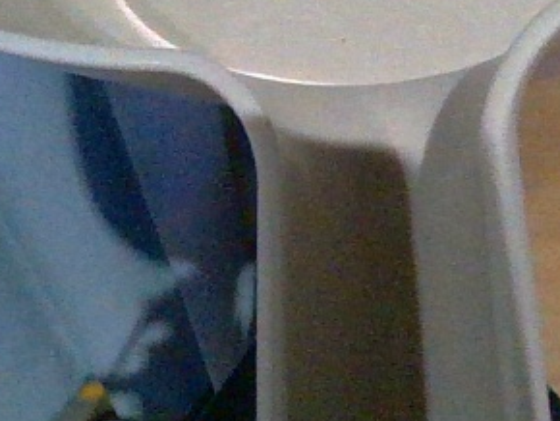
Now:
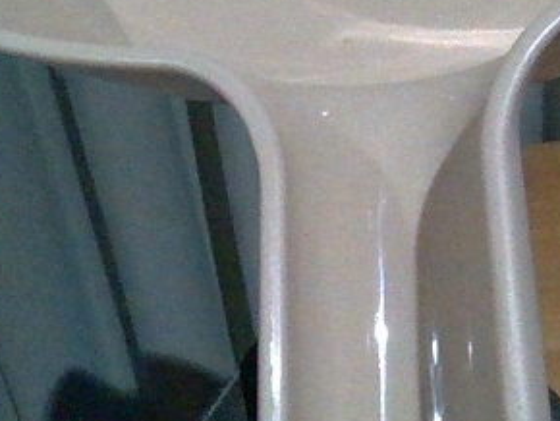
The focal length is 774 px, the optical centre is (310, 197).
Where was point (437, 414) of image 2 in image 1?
moved
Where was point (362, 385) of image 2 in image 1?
moved
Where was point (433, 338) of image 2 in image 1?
moved
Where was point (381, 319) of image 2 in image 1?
moved
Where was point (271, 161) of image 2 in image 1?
moved
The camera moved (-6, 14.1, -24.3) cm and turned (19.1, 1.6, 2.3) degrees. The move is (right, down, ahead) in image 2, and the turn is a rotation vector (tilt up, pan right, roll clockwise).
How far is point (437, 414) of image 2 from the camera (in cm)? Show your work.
Match in image 1: it moved, so can't triangulate
Estimated depth ≈ 8.3 cm
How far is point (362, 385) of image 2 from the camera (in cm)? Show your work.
Match in image 1: it moved, so can't triangulate
Estimated depth ≈ 8.4 cm
